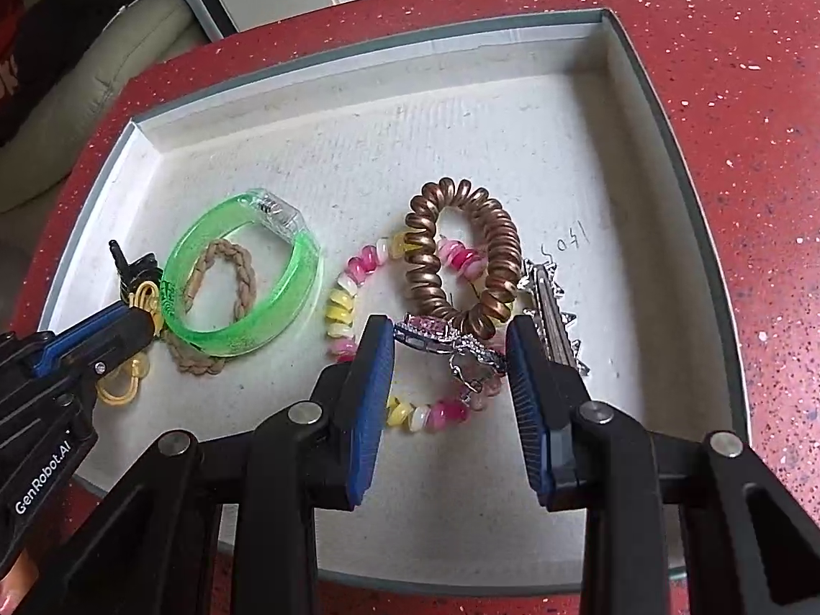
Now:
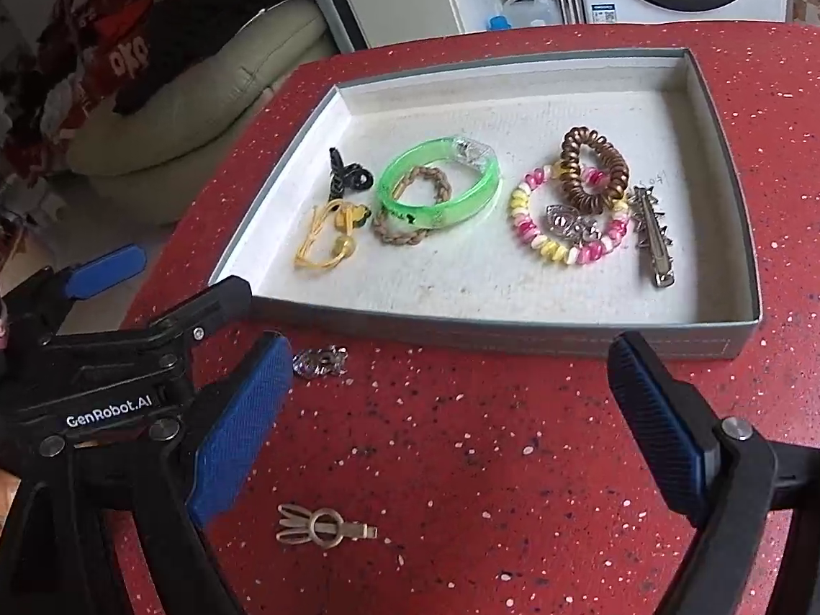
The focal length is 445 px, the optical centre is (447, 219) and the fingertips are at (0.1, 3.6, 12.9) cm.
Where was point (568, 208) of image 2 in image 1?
[415, 322]
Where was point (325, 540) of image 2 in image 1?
out of view
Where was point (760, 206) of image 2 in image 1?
[739, 266]
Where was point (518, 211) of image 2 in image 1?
[338, 330]
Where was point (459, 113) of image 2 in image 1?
[281, 138]
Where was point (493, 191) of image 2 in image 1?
[309, 283]
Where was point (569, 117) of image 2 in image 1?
[430, 130]
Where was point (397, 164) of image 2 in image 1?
[184, 246]
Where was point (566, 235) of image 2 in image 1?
[410, 378]
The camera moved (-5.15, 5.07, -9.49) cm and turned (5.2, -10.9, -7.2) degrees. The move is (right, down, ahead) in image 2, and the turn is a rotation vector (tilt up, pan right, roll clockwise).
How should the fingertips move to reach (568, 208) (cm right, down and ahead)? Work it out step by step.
Match in image 1: (415, 322)
Lens distortion: small
With the camera's turn undone = (415, 322) rotated by (-5.2, 10.9, 7.2) degrees = (484, 366)
Shift in y = 366 - 208 = 158 px
Pixels from centre = 366 - 219 = 147 px
Depth = (focal length × move down - pixels from centre × move ahead) / shift = (445 × 5.07 - 147 × (-9.49)) / 158 = (2256.15 - (-1395.03)) / 158 = 3651.18 / 158 = 23.1 cm
Right of the camera ≈ 6.5 cm
Down from the camera ≈ -0.6 cm
From the fingertips = (right, down, depth) - fingertips = (6.5, -0.6, 23.1) - (0.1, 3.6, 12.9) = (6.4, -4.2, 10.2) cm
Would closing now pinch that exact spot? no
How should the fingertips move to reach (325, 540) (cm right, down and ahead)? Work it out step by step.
Match in image 1: out of view, so can't triangulate
Estimated depth ≈ 15.8 cm
Right of the camera ≈ -5.6 cm
Down from the camera ≈ 14.6 cm
From the fingertips = (right, down, depth) - fingertips = (-5.6, 14.6, 15.8) - (0.1, 3.6, 12.9) = (-5.7, 11.0, 2.9) cm
Would closing now pinch that exact spot? no
